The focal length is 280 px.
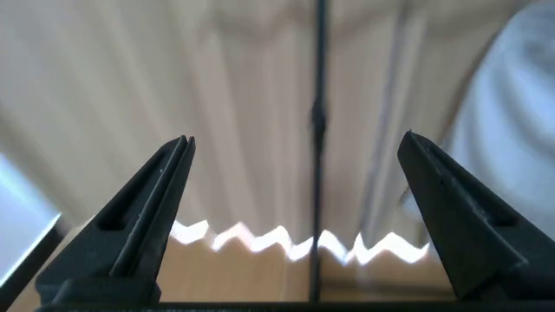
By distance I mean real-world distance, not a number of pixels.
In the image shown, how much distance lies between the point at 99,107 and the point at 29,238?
0.853m

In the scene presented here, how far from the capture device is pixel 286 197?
105.2 cm

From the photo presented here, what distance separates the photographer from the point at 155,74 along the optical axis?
77.8cm

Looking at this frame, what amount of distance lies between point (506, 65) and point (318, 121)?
38.1 centimetres

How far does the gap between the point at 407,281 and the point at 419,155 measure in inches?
44.34

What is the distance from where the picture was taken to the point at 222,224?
127.9 centimetres

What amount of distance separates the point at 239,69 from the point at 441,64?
0.482 m

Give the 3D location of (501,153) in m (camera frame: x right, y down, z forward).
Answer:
(0.449, -0.005, 0.566)

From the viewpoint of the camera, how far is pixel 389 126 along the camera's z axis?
756 mm

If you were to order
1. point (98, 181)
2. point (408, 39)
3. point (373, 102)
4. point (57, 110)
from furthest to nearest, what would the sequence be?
point (98, 181) → point (57, 110) → point (373, 102) → point (408, 39)

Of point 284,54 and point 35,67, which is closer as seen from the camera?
point 284,54

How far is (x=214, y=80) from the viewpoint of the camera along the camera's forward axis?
761mm

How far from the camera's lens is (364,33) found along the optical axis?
2.087 ft

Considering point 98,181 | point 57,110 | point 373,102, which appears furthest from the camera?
point 98,181

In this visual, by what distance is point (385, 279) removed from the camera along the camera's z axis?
1093mm

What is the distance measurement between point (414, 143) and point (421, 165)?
15 millimetres

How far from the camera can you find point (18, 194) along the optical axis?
1.187 m

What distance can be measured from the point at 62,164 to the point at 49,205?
32.9 cm

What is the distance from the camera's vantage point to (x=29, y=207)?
1.247 metres

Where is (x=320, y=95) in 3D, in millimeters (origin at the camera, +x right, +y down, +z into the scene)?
(73, -100, 473)

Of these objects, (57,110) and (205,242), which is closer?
(57,110)

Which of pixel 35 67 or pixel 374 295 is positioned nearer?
pixel 35 67

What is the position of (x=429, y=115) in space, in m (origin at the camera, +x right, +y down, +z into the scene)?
(0.406, -0.108, 0.755)
